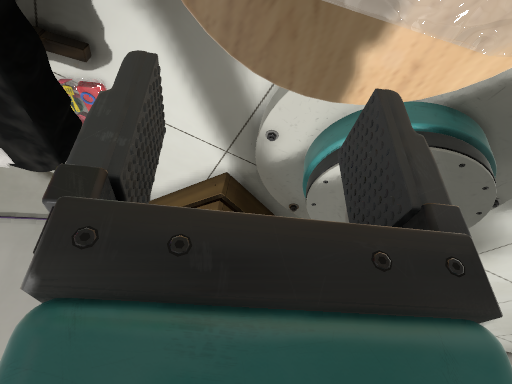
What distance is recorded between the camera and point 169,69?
0.58 metres

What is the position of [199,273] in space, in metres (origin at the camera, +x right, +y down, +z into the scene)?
(-0.011, 0.016, 0.061)

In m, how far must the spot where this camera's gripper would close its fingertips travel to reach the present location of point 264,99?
0.49

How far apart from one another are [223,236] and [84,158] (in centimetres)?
4.1

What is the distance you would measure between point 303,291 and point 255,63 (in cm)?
18.1

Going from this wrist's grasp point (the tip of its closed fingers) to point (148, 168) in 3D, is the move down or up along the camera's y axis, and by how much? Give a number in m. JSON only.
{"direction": "down", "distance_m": 0.025}

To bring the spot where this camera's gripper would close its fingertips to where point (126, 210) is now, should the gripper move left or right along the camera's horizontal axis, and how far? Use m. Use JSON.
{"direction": "left", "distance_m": 0.029}

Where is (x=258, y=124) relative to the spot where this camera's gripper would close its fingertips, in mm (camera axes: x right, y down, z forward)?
(3, -106, 526)

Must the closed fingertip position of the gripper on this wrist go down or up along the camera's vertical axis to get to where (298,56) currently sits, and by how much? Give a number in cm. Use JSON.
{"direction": "up", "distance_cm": 5.4}

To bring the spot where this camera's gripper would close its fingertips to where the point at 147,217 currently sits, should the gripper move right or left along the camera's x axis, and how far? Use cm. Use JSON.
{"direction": "left", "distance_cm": 2.5}

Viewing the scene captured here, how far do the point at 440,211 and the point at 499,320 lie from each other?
66.41 inches

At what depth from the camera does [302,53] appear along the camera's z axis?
200 mm

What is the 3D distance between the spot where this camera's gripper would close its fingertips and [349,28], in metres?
0.10

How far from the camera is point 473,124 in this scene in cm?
50.4

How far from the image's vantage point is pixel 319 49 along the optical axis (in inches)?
7.75

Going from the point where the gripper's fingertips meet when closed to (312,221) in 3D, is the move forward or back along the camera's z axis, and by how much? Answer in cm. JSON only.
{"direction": "back", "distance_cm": 5.5}

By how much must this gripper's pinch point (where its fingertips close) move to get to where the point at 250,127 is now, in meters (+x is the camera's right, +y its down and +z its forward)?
(-0.014, -0.102, 0.536)

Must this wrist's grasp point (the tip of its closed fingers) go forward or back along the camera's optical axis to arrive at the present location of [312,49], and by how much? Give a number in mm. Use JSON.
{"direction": "forward", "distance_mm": 70}

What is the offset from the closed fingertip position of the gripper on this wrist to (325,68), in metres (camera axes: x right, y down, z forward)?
(0.043, -0.048, 0.079)

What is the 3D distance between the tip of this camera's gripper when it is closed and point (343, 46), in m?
0.10
